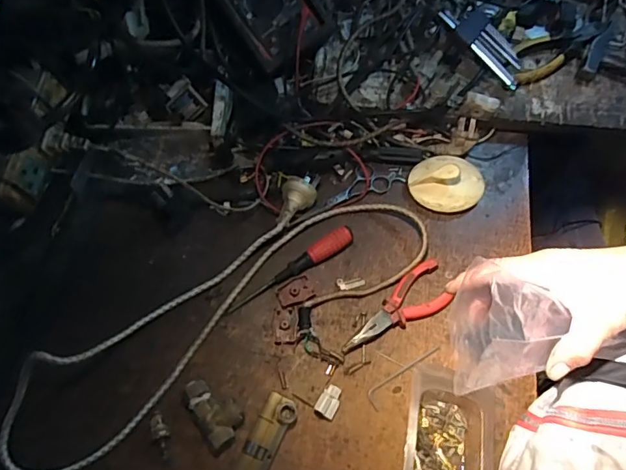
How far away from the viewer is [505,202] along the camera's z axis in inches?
23.79

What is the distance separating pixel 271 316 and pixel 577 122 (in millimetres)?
446

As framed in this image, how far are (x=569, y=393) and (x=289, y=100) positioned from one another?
0.43 m

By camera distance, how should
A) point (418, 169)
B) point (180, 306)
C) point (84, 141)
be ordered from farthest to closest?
point (418, 169) → point (180, 306) → point (84, 141)

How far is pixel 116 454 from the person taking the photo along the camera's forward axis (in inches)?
18.81

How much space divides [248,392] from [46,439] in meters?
0.20

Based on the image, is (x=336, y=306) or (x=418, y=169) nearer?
(x=336, y=306)

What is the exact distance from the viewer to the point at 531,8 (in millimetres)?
657

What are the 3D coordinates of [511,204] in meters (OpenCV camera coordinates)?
(0.243, -0.037, 0.603)

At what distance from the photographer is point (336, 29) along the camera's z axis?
65.6cm

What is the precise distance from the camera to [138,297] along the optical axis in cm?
53.9

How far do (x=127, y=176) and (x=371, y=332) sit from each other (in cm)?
33.2

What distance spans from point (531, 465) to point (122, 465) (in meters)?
0.37

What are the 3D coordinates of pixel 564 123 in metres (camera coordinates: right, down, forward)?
(0.314, -0.139, 0.617)

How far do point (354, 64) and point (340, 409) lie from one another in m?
0.42

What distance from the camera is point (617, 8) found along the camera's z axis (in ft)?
2.21

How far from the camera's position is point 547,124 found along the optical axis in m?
0.62

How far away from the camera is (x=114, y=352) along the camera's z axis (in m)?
0.51

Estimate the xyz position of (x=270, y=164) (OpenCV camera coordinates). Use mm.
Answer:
(-50, -83, 593)

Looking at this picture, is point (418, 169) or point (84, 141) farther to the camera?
point (418, 169)

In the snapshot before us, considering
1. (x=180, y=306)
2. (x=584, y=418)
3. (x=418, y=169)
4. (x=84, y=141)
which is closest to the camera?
(x=584, y=418)

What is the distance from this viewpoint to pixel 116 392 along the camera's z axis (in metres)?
0.50

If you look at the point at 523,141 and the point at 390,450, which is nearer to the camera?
the point at 390,450
